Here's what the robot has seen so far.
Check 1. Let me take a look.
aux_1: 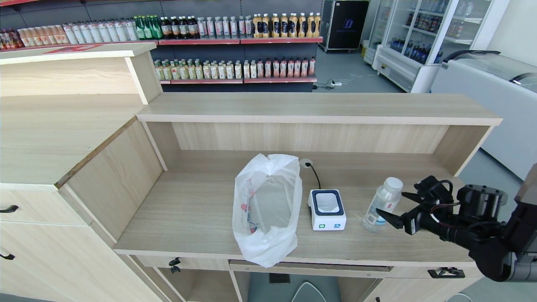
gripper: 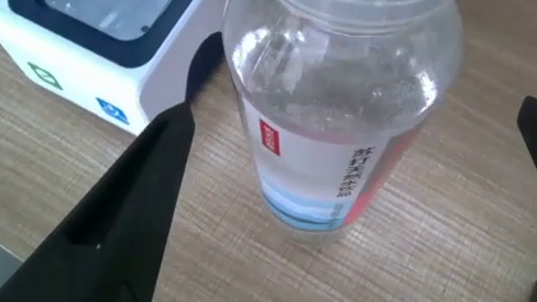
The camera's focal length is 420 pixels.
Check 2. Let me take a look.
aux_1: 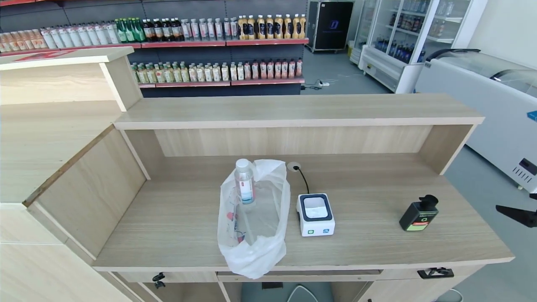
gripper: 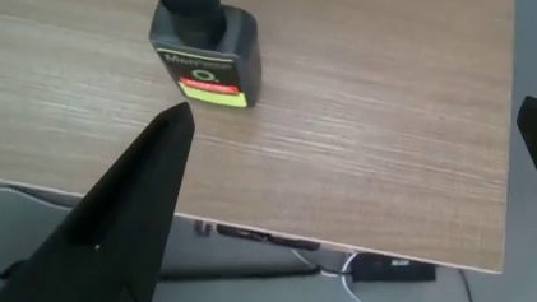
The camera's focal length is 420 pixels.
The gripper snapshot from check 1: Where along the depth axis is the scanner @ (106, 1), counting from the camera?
Somewhere near 21.6 cm.
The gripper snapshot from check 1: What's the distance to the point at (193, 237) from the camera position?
Roughly 23.5 cm.
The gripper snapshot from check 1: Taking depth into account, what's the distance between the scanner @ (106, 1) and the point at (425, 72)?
My estimate is 18.5 cm.
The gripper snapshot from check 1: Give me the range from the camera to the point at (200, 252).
Its depth is about 23.2 cm.
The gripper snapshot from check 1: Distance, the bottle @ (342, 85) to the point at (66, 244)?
Best guess: 6.0 cm.
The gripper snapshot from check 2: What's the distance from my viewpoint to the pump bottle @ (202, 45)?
Close to 26.5 cm.
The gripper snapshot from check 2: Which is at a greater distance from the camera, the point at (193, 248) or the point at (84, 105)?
That would be the point at (193, 248).
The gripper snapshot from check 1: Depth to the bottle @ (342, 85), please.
Estimated at 8.2 cm.
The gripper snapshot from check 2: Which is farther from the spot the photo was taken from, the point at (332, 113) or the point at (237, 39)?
I'd go with the point at (332, 113).
